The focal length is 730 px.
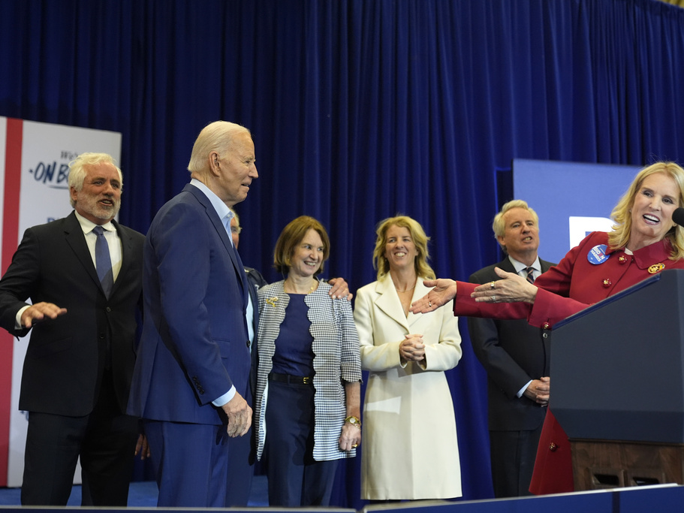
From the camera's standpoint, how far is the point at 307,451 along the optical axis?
303 cm

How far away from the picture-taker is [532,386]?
3195 mm

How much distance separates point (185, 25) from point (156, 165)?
1049 mm

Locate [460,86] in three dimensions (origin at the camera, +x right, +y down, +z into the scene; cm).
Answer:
(93, -133, 572)

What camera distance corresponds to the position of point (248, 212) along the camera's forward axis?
5.34 meters

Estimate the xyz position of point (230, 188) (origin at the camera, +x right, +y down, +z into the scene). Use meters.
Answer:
(-0.35, -0.21, 2.27)

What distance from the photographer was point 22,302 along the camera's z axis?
2515mm

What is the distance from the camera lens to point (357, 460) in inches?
198

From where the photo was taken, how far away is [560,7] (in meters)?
6.11

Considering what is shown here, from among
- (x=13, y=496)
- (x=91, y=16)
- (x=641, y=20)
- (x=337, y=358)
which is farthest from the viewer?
(x=641, y=20)

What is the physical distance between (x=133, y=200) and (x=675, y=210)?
406cm

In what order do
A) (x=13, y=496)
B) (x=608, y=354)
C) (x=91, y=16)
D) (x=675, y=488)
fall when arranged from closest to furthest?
(x=675, y=488), (x=608, y=354), (x=13, y=496), (x=91, y=16)

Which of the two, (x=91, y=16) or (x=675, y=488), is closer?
(x=675, y=488)

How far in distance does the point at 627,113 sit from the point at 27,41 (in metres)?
4.83

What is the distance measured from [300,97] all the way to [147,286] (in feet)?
11.4

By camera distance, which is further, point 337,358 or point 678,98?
point 678,98

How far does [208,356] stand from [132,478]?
3.34m

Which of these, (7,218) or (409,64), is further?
(409,64)

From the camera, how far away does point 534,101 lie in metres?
6.02

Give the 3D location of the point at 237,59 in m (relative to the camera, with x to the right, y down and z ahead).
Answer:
(-0.77, -1.46, 5.43)

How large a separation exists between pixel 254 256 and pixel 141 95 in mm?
1387

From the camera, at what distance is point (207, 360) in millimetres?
1979

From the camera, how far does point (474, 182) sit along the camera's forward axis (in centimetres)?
568
